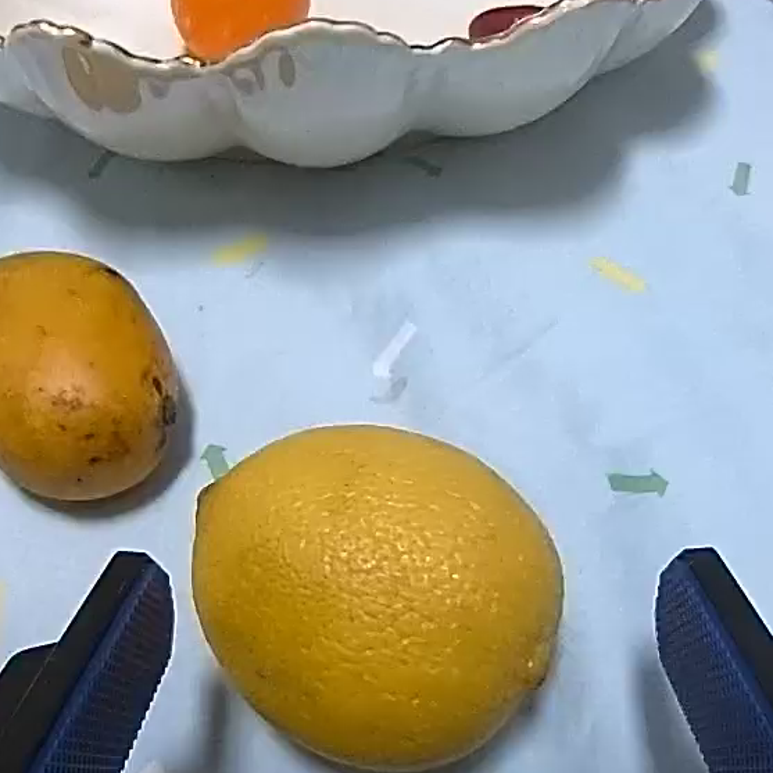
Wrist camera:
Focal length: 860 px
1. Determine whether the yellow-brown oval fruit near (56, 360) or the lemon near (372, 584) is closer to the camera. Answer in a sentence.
In this photo, of the yellow-brown oval fruit near (56, 360) and the lemon near (372, 584), the one closer to the camera is the lemon.
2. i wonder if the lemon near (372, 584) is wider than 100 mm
no
